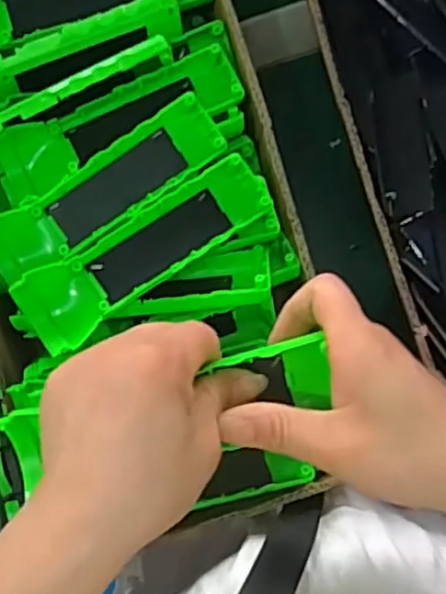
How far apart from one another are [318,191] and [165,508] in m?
0.343

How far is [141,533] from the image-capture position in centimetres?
25.2

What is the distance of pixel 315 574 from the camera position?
356 millimetres

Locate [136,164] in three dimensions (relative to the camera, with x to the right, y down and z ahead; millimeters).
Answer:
(-58, -85, 444)

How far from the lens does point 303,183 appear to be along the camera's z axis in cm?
54.5

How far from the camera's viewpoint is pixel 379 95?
48.7cm

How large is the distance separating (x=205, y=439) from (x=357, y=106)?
283 millimetres

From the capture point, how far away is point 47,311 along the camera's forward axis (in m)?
0.402

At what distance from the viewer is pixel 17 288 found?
1.284 ft

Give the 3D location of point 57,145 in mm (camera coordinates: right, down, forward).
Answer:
(-111, -100, 449)

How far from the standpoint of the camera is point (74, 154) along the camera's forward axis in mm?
453

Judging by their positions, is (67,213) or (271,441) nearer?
(271,441)

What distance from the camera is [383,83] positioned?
487 mm

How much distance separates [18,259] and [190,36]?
0.645ft

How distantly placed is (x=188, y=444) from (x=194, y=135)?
0.768 feet

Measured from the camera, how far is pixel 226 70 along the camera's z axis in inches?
18.38

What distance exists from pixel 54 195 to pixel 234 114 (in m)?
0.131

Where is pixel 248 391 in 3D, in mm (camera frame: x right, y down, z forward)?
(11, 44, 311)

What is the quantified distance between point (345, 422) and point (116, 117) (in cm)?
28.1
